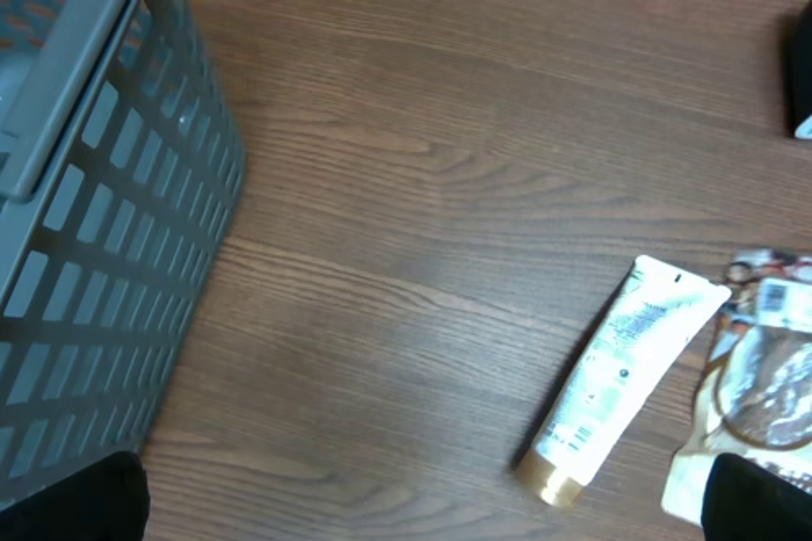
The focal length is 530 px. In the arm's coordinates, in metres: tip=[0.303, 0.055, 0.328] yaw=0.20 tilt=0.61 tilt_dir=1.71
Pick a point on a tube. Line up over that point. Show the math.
Tube: pixel (669, 301)
Going straight down, the gripper lands at: (398, 402)
Gap right in the picture: about 0.208 m
Gap up in the picture: about 0.080 m
Picture right, in the arm's axes = (cos(yaw), sin(yaw)) = (cos(0.20), sin(0.20)) = (0.980, 0.199)
Picture up, in the arm's axes = (-sin(yaw), cos(yaw)) = (-0.199, 0.980)
Move = gap right * picture right + gap up * picture up = 0.208 * (0.980, 0.199) + 0.080 * (-0.199, 0.980) = (0.188, 0.120) m
New position = tip + move = (0.303, 0.055) + (0.188, 0.120) = (0.491, 0.175) m
Distance to move = sqrt(0.188^2 + 0.120^2) = 0.223 m
Lined up to begin with (within 0.02 m)? 0.223 >= 0.02, so no
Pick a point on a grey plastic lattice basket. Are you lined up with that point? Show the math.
Grey plastic lattice basket: pixel (69, 144)
Going straight down, the gripper lands at: (398, 402)
Gap right in the picture: about -0.122 m
Gap up in the picture: about 0.101 m
Picture right, in the arm's axes = (cos(yaw), sin(yaw)) = (cos(0.20), sin(0.20)) = (0.980, 0.199)
Picture up, in the arm's axes = (-sin(yaw), cos(yaw)) = (-0.199, 0.980)
Move = gap right * picture right + gap up * picture up = -0.122 * (0.980, 0.199) + 0.101 * (-0.199, 0.980) = (-0.140, 0.075) m
New position = tip + move = (0.303, 0.055) + (-0.140, 0.075) = (0.163, 0.130) m
Distance to move = sqrt((-0.140)^2 + 0.075^2) = 0.159 m
Lined up (within 0.02 m)? 0.159 >= 0.02, so no
